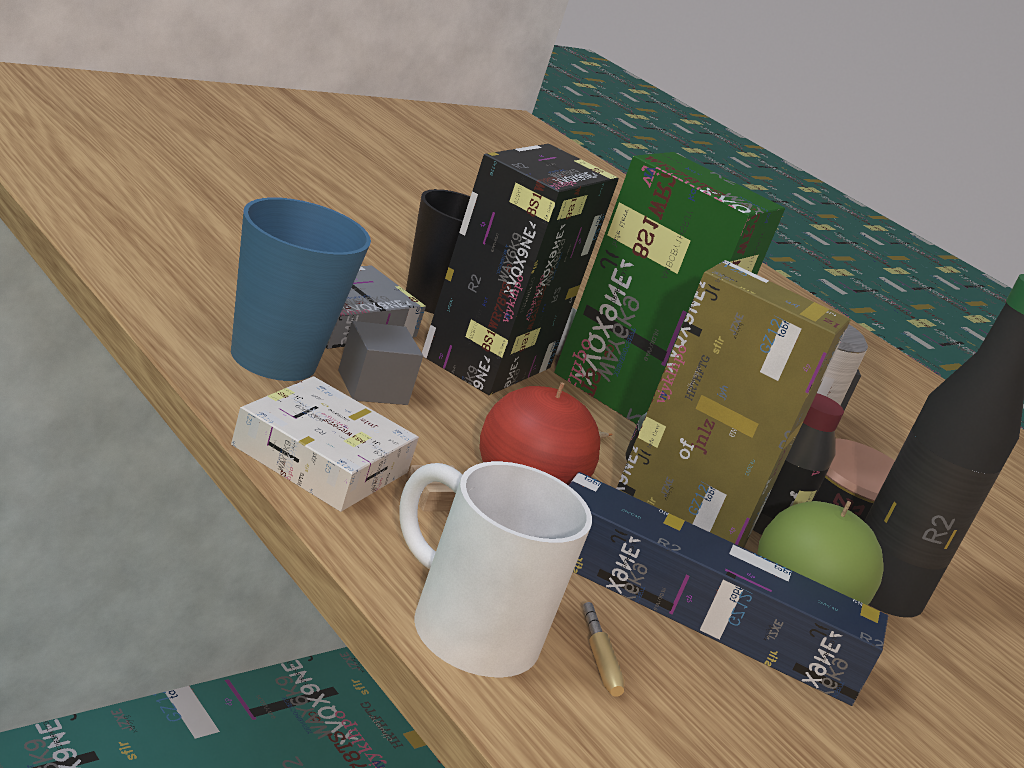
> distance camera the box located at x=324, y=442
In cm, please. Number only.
76.9
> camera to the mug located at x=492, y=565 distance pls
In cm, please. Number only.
64.1
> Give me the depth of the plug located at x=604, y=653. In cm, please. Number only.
70.1
